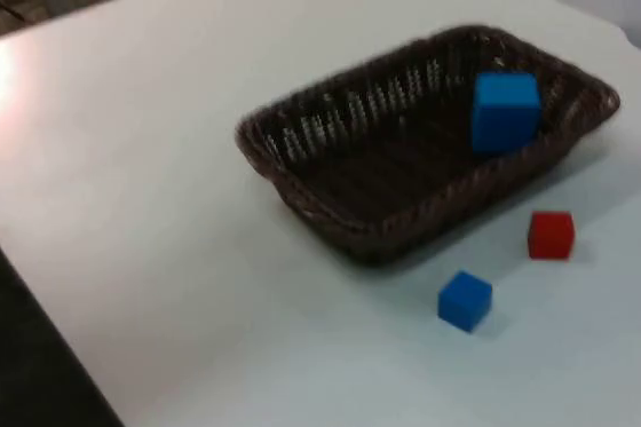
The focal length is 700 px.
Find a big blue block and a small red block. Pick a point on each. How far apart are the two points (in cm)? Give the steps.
Big blue block: at (506, 115), depth ≈ 59.3 cm
Small red block: at (552, 234), depth ≈ 53.5 cm
Offset in the image plane ≈ 10.8 cm
Depth offset = 59.3 - 53.5 = 5.8 cm
Total distance = √(offset in the image plane² + depth offset²) = √(10.8² + 5.8²) = 12.3 cm
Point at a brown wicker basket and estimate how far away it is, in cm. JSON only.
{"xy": [365, 153], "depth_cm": 64.1}
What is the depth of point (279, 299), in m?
0.533
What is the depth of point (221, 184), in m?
0.632
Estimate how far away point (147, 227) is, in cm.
59.5
